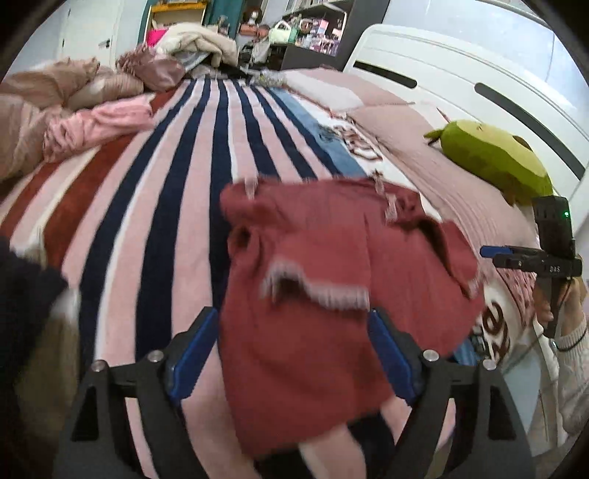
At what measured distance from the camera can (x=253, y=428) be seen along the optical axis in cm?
10.9

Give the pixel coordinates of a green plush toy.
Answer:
(493, 158)

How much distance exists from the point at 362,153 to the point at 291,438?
551 millimetres

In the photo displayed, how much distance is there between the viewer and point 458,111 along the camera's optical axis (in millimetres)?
580

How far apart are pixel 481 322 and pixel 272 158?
0.429 meters

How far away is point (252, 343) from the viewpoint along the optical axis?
0.143 metres

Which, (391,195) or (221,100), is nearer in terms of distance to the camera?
(391,195)

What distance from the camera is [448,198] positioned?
0.371 meters

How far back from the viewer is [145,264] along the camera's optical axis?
17.5 centimetres

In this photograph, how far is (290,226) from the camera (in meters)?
0.230

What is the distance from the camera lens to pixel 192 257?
0.642 feet

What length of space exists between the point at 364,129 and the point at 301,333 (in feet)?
2.204

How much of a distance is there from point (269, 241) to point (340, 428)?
16.7cm

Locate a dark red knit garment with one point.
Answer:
(313, 294)

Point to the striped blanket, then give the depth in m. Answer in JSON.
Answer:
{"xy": [177, 191], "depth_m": 0.252}

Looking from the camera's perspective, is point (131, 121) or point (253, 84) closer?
point (131, 121)

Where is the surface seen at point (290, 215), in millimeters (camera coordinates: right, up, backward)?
(-4, 36, -243)

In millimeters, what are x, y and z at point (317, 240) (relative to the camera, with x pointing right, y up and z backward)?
(19, 7, -181)

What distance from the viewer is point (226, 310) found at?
159 mm

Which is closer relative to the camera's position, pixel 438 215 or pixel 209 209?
pixel 209 209

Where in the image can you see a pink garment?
(99, 125)
